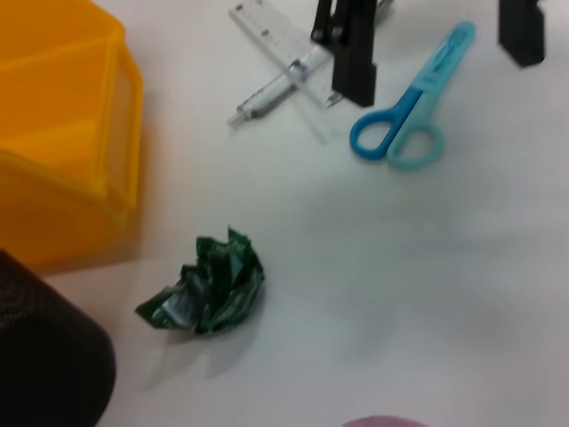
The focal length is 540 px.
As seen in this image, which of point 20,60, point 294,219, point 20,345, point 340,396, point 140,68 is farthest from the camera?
point 140,68

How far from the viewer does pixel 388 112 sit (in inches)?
12.66

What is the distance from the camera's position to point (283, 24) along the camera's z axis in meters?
0.394

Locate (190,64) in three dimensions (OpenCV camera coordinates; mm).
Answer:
(-64, -111, 400)

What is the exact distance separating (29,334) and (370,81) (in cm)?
16.4

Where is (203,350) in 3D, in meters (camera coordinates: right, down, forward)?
(-0.037, 0.067, 0.268)

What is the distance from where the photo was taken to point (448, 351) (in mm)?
241

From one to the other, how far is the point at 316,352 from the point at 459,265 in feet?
0.264

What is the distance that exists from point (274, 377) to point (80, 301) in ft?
0.401

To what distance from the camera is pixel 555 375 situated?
22.6 centimetres

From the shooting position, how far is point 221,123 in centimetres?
35.8

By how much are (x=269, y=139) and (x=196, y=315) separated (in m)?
0.129

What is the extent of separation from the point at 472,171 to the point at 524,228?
0.139 feet

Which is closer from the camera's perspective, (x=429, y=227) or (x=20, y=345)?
(x=20, y=345)

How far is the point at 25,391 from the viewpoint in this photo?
0.216 metres

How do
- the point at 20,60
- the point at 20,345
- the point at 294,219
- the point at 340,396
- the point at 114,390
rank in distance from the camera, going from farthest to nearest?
the point at 20,60
the point at 294,219
the point at 114,390
the point at 340,396
the point at 20,345

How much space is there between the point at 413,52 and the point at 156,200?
19.0 centimetres

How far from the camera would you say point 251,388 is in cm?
25.2

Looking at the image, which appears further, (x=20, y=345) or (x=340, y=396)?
(x=340, y=396)

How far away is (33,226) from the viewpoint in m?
0.278

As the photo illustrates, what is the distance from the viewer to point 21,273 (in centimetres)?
22.2

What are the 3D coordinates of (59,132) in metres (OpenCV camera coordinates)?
(-0.150, -0.057, 0.374)

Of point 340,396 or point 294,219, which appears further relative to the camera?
point 294,219
